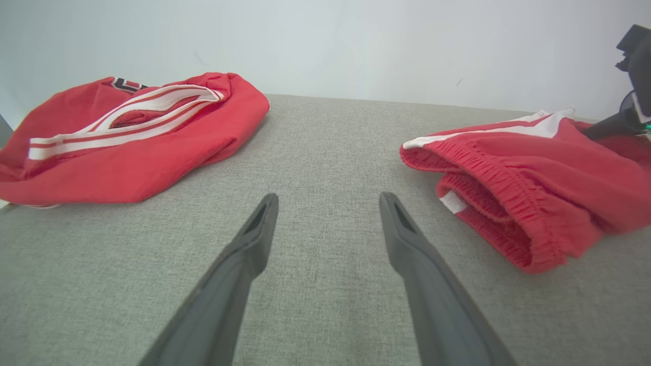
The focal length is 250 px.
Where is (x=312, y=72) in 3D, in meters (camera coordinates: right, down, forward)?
(-0.031, -0.278, 0.564)

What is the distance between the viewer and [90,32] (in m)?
0.536

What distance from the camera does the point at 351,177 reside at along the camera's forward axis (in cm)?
23.5

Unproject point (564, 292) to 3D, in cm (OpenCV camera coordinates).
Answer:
(16.2, 6.7, 16.0)

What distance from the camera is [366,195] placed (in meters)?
0.218

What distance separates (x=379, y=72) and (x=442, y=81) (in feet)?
0.476

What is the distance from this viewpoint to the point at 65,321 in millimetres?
143

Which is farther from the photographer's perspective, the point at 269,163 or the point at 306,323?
the point at 269,163

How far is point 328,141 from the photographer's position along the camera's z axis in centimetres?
28.4

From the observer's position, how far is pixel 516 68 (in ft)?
1.726

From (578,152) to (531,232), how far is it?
9.2cm

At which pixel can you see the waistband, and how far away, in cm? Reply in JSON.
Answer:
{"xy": [514, 204], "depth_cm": 14.5}

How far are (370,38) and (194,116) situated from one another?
41.4 cm

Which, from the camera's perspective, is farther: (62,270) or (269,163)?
(269,163)

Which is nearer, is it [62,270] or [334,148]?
[62,270]

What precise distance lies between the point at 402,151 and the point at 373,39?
42.2cm

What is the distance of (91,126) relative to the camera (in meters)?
0.233

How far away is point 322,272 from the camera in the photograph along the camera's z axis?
0.168 metres
